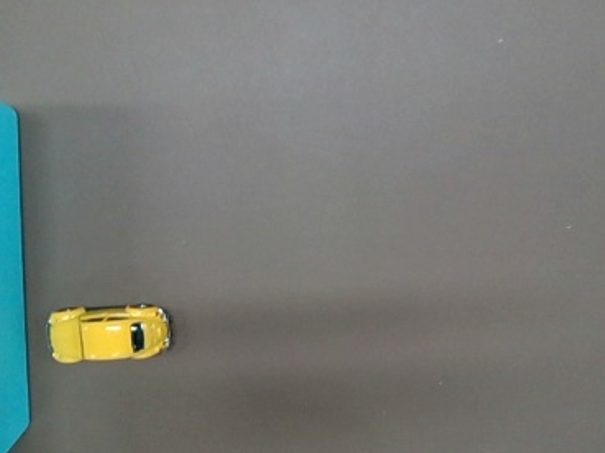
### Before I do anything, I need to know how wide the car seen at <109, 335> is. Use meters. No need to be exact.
0.05 meters

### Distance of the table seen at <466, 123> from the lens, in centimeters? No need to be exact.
56 centimeters

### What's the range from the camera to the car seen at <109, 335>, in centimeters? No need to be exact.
55 centimeters

